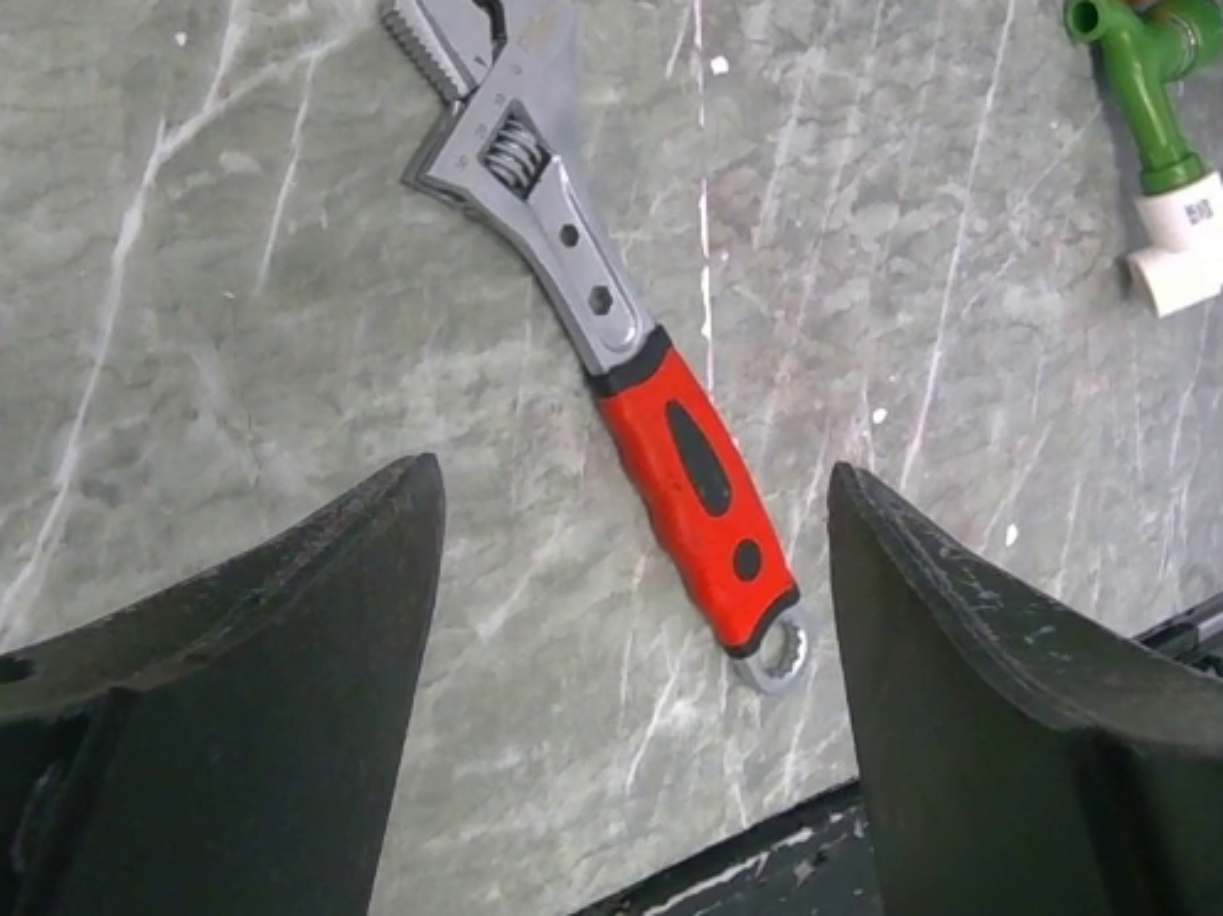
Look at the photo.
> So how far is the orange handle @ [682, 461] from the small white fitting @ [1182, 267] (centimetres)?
29.7 cm
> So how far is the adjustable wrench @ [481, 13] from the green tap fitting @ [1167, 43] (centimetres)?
35.0 cm
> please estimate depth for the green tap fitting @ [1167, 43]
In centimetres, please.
48.0 cm
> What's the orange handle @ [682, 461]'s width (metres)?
0.035 m
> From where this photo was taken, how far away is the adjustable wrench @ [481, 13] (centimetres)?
26.9 cm
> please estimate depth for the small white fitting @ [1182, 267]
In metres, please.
0.488 m
